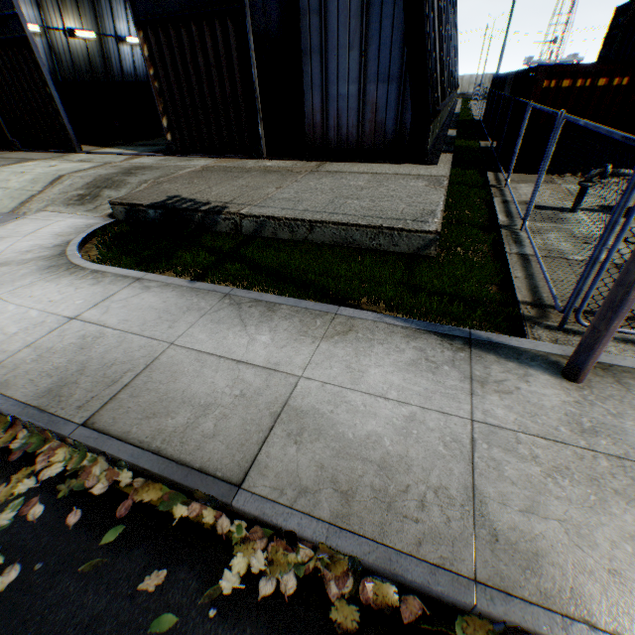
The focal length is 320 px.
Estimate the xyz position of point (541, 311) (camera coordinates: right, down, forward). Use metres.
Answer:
(3.22, -0.09, 4.57)

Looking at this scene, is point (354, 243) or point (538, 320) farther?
point (354, 243)

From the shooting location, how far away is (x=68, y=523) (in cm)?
267

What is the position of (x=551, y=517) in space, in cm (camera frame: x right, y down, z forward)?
(178, 153, 242)

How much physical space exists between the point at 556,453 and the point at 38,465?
192 inches

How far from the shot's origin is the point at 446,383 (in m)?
3.53

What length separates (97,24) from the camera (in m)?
24.2

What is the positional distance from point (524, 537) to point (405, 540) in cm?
87

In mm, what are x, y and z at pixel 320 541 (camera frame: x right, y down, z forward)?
(26, 1663, 2359)

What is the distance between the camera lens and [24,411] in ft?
11.2

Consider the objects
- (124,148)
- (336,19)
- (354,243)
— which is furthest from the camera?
(124,148)

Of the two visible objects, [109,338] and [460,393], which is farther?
[109,338]

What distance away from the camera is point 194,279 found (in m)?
5.96

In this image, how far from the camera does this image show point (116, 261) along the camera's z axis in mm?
6672

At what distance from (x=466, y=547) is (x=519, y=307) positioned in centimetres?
354

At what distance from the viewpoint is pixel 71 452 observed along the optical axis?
3.17m

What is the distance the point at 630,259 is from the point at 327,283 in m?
3.65

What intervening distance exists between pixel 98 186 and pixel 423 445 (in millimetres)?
12248

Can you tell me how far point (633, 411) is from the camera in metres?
3.16

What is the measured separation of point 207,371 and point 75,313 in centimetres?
279

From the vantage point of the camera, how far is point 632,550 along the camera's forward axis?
7.34 ft

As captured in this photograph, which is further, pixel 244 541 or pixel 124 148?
pixel 124 148

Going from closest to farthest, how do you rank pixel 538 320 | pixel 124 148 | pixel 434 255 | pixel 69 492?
pixel 69 492 < pixel 538 320 < pixel 434 255 < pixel 124 148
